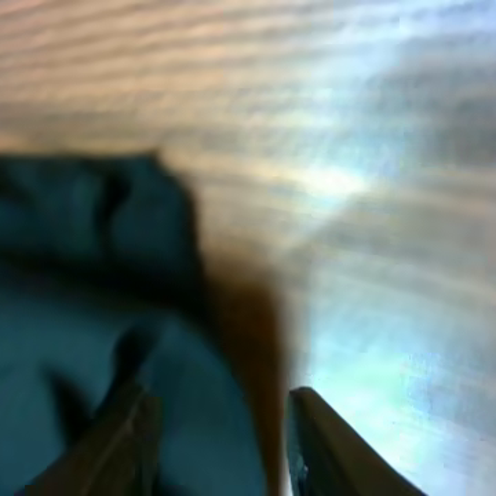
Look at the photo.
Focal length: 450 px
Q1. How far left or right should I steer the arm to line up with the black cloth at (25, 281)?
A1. Left by 7 centimetres

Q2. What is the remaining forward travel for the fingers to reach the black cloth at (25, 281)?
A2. 8 centimetres

